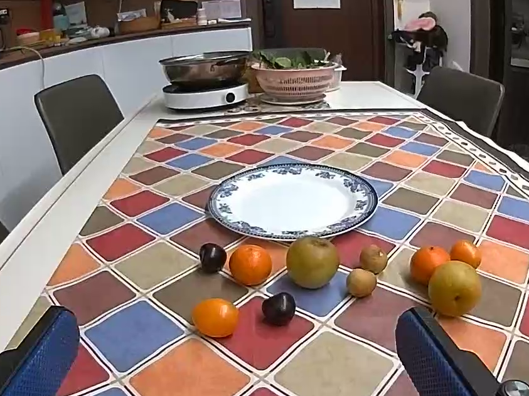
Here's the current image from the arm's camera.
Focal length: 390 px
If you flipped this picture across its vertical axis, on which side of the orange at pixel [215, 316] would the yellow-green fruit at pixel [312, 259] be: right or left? Left.
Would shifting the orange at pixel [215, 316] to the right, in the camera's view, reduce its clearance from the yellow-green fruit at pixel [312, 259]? Yes.
